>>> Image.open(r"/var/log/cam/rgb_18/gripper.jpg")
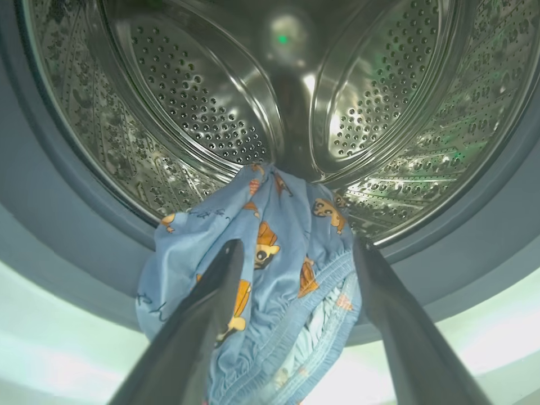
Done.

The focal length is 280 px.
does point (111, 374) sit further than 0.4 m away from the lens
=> No.
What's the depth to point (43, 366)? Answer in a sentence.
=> I'd say 0.187 m.
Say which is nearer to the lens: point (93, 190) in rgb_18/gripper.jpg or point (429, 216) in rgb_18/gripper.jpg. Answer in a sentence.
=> It's point (93, 190) in rgb_18/gripper.jpg.
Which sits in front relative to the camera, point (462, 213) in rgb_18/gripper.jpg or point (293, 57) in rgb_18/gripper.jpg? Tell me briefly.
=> Point (462, 213) in rgb_18/gripper.jpg, by the look of it.
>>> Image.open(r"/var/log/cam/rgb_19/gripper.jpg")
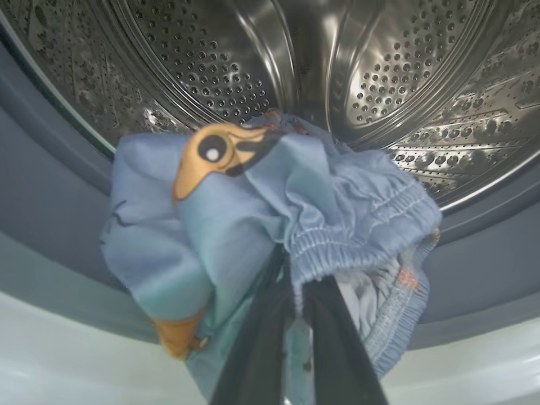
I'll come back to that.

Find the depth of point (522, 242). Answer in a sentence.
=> It's 0.127 m away.
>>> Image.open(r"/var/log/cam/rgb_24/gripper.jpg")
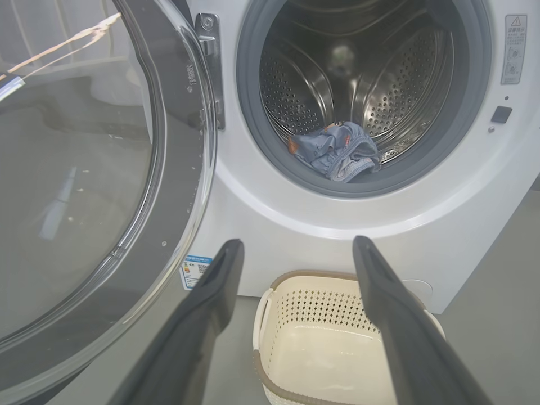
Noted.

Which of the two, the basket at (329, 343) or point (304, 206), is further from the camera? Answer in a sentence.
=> That would be the basket at (329, 343).
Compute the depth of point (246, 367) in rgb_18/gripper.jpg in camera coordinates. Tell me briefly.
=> Estimated at 0.172 m.
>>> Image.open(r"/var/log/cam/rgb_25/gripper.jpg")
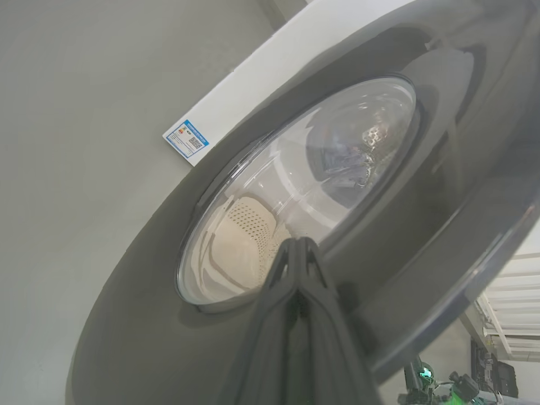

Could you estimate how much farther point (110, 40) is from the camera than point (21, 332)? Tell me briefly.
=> Close to 0.212 m.
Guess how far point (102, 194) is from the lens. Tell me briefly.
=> Estimated at 0.592 m.
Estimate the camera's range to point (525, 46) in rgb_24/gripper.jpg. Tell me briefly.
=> Roughly 0.277 m.
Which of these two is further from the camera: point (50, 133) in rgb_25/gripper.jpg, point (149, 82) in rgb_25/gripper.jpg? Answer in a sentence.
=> That's point (149, 82) in rgb_25/gripper.jpg.
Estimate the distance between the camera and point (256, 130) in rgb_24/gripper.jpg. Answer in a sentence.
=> It's about 0.394 m away.
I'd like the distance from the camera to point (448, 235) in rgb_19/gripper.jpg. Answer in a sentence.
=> It's 0.163 m away.
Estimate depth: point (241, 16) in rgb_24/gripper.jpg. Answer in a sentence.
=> That's 0.308 m.
